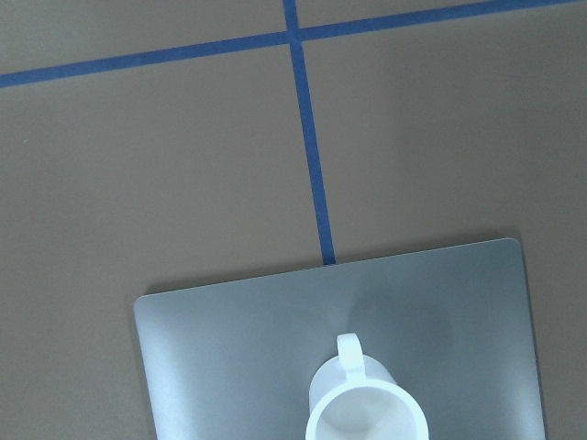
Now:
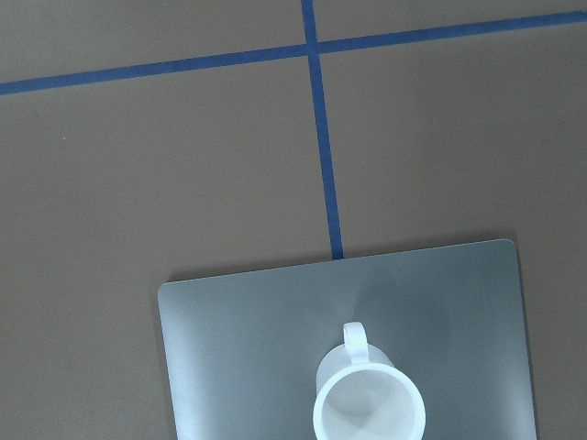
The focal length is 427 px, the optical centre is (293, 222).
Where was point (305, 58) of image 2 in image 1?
[287, 46]
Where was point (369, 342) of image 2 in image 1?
[365, 353]
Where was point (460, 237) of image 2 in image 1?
[461, 237]
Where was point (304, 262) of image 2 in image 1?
[292, 269]
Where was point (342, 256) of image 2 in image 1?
[334, 261]
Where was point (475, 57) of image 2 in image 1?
[472, 40]
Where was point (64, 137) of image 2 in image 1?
[27, 141]
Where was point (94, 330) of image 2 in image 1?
[68, 349]
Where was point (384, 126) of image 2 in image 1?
[375, 119]
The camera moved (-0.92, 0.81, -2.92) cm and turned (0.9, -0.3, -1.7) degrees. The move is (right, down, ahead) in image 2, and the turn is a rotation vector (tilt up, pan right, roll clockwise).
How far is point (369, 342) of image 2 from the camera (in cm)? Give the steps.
In image 1: (365, 353)
Lens distortion: small
With the camera's turn undone = (365, 353) rotated by (-0.9, 0.3, 1.7) degrees = (364, 363)
Shift in y = 363 - 342 = 21 px
Pixels from centre = 363 - 222 = 141 px
Depth = (focal length × move down - pixels from centre × move ahead) / shift = (427 × 0.81 - 141 × (-2.92)) / 21 = (345.87 - (-411.72)) / 21 = 757.59 / 21 = 36.1 cm
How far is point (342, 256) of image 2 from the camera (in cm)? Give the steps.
In image 1: (334, 261)
Lens distortion: small
With the camera's turn undone = (334, 261) rotated by (-0.9, 0.3, 1.7) degrees = (335, 269)
Shift in y = 269 - 256 = 13 px
Pixels from centre = 269 - 222 = 47 px
Depth = (focal length × move down - pixels from centre × move ahead) / shift = (427 × 0.81 - 47 × (-2.92)) / 13 = (345.87 - (-137.24)) / 13 = 483.11 / 13 = 37.2 cm
